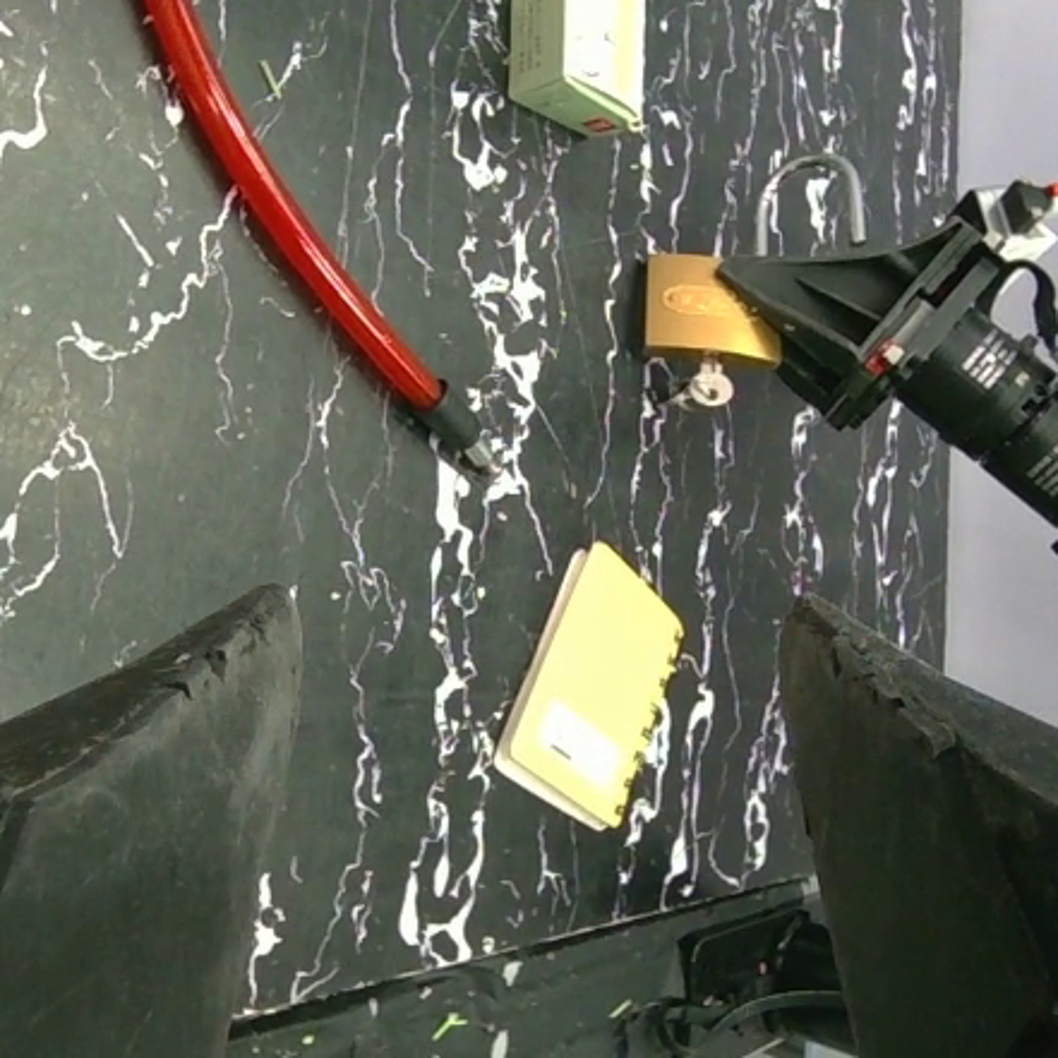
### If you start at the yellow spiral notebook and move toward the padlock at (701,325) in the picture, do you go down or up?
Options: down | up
up

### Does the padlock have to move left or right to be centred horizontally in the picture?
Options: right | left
left

